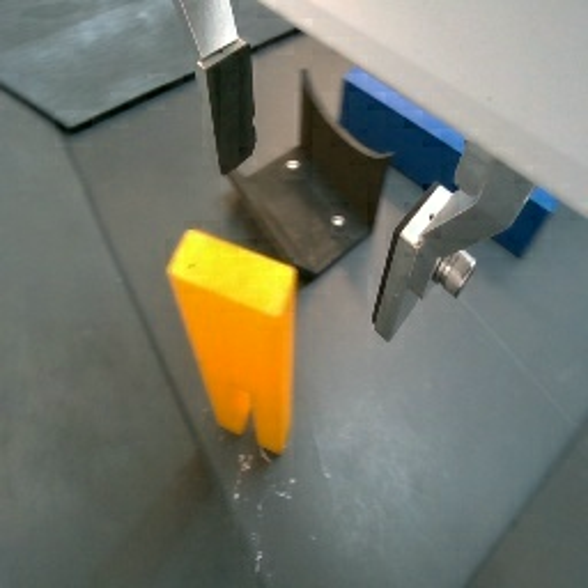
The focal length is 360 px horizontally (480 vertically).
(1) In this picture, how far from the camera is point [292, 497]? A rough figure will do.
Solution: Looks like 26 cm.
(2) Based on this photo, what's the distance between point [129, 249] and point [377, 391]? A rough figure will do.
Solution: approx 25 cm
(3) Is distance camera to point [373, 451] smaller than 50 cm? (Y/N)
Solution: Y
